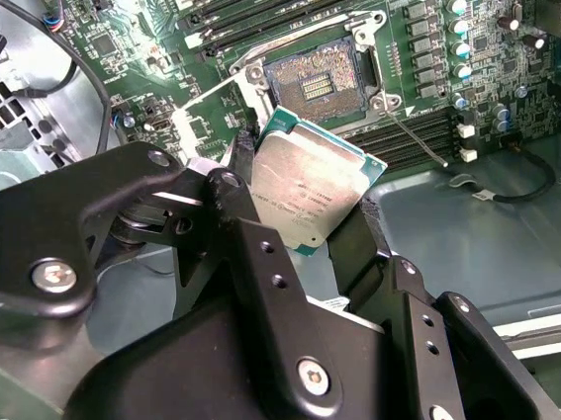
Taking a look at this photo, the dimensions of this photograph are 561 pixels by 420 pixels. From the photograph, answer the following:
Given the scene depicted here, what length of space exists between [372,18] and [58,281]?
236 mm

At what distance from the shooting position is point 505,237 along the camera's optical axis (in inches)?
9.26

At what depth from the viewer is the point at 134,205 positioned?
103 millimetres

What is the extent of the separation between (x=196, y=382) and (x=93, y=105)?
277 millimetres

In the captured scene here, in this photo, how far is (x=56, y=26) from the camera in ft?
0.734

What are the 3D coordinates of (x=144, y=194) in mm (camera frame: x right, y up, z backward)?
(-34, 4, -99)

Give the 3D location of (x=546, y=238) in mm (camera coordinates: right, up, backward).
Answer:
(151, -16, -223)

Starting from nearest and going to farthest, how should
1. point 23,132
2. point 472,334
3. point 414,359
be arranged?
point 414,359 → point 472,334 → point 23,132

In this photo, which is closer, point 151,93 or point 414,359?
point 414,359

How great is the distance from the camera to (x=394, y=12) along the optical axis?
0.237 meters

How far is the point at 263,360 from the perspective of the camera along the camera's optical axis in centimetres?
6.5

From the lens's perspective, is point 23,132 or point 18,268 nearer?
point 18,268

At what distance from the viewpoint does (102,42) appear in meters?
0.247

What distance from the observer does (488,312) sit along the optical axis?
7.97 inches

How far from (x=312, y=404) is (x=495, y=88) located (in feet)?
0.893

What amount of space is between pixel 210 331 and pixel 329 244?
0.303ft

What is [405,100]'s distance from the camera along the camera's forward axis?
26.9 centimetres

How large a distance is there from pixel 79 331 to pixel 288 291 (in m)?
0.038

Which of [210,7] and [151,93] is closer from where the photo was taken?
[210,7]

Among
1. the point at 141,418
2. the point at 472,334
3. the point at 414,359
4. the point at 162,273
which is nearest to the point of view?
the point at 141,418

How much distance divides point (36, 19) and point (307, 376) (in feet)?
0.868

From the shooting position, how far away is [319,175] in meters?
0.142

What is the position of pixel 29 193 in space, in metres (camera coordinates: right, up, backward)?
(-0.048, 0.003, -0.074)
